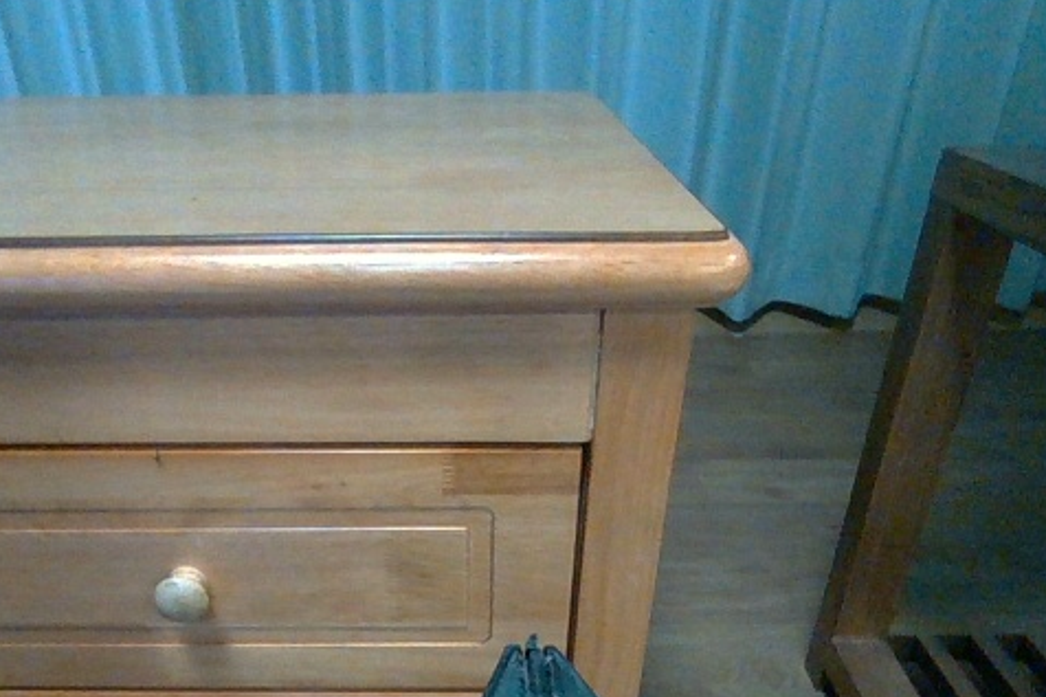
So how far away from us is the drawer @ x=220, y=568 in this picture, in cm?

Around 43cm.

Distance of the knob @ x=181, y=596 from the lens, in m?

The depth is 0.41m.

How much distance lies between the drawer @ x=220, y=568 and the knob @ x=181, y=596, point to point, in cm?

They're about 2cm apart.

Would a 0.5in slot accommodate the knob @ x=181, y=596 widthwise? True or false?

False

